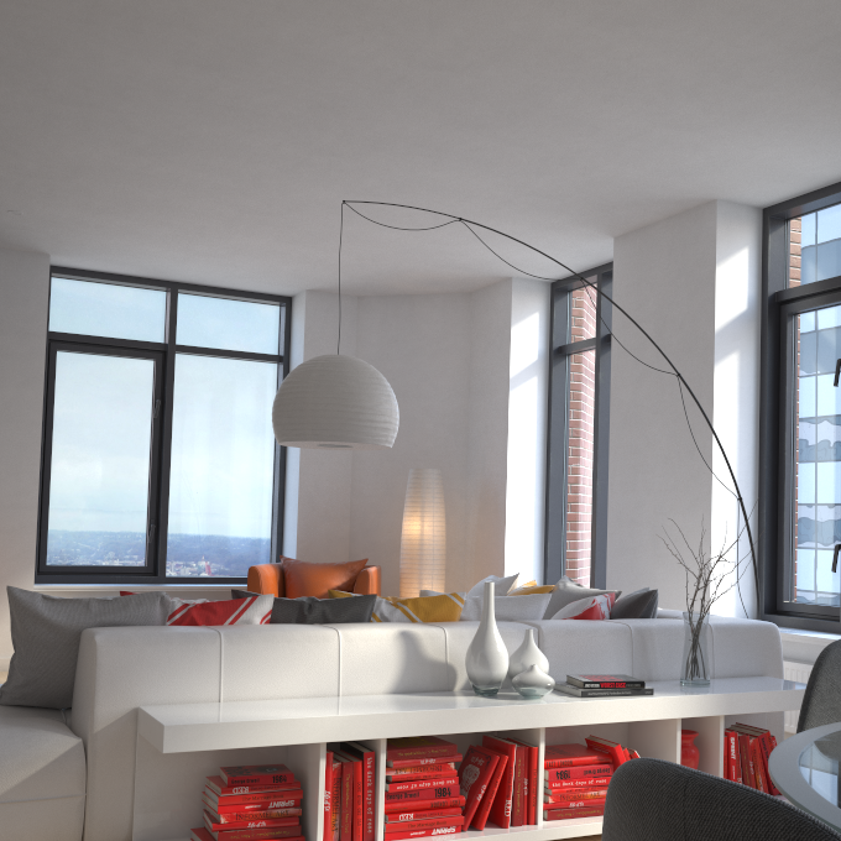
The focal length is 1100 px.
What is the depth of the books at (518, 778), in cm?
383.2
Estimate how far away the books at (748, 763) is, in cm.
432.5
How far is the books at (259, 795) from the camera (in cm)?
345.9
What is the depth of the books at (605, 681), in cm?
402.5
